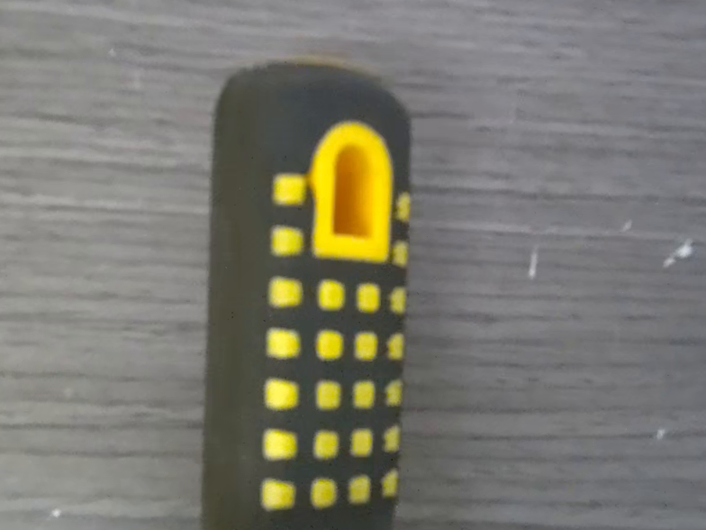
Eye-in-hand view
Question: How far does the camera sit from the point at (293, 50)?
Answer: 10 cm

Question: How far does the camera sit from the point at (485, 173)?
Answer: 10 cm

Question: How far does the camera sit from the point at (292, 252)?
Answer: 7 cm

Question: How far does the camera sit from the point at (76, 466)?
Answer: 9 cm

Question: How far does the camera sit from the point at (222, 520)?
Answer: 7 cm

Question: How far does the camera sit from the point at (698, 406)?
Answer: 10 cm

